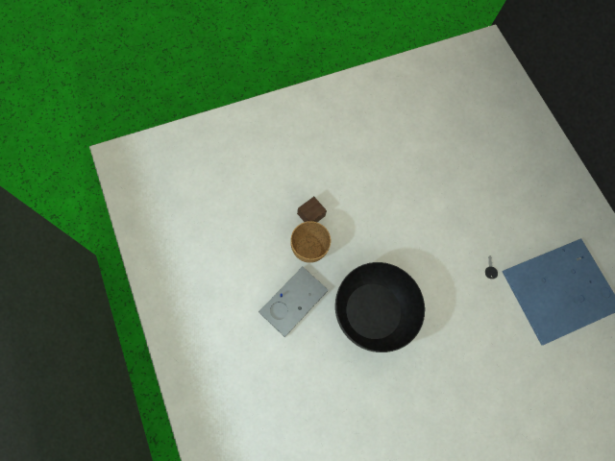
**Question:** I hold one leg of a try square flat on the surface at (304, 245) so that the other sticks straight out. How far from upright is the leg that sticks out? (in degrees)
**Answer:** Approximately 1 deg.

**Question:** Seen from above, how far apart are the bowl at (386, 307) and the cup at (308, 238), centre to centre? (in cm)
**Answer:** Approximately 18 cm.

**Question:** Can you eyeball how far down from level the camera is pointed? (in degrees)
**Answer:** Approximately 71 deg.

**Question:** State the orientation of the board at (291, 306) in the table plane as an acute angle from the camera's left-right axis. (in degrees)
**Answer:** Approximately 47 deg.

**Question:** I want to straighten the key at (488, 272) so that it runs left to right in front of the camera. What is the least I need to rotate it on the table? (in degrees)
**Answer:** Approximately 87 deg.

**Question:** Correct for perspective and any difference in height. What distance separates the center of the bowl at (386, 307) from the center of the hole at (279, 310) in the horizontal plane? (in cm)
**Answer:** Approximately 19 cm.

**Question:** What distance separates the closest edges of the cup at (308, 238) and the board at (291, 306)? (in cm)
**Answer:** Approximately 1 cm.

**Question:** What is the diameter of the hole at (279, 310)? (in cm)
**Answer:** Approximately 4 cm.

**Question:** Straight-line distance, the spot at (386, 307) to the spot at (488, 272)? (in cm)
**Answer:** Approximately 24 cm.

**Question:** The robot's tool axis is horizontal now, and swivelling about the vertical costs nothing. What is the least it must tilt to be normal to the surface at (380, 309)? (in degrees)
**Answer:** Approximately 90 deg.

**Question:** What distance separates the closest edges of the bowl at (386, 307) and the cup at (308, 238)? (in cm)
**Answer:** Approximately 6 cm.

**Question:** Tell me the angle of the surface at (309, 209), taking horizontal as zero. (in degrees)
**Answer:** Approximately 0 deg.

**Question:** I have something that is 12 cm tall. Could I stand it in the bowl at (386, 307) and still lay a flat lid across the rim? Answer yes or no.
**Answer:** No.

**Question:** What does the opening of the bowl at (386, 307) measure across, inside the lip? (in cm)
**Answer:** Approximately 17 cm.

